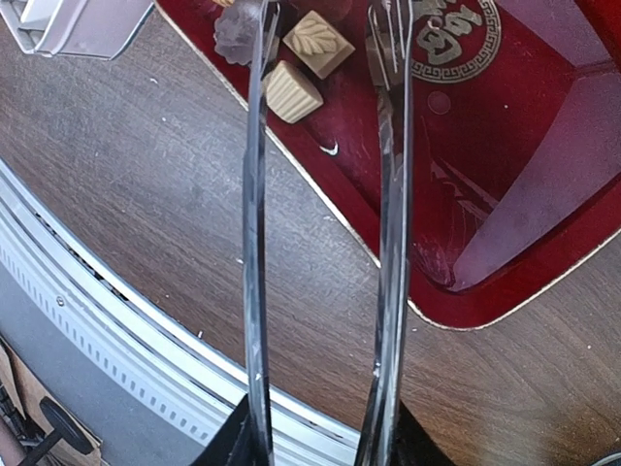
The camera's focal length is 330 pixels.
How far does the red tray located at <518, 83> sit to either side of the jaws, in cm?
Looks like 8.5 cm right.

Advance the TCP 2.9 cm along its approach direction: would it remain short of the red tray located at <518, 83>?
yes

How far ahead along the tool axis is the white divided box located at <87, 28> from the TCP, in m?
0.082 m in the pointing direction.

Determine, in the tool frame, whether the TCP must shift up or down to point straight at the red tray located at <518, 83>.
For pointing at the red tray located at <518, 83>, the required vertical shift in the gripper frame is up.

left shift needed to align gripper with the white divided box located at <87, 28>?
yes

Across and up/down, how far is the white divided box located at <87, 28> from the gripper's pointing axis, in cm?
The gripper should go 11.5 cm left and 13.3 cm up.

